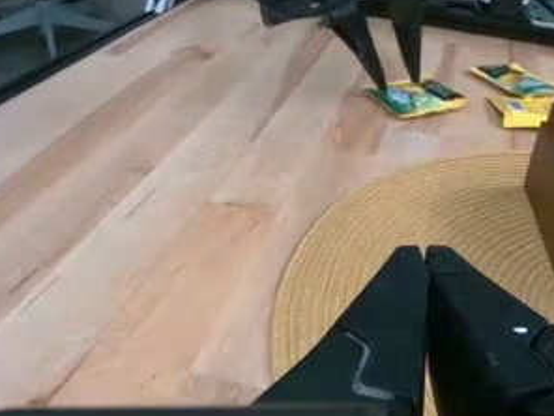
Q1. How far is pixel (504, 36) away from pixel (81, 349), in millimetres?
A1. 574

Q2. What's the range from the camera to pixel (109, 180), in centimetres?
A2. 39

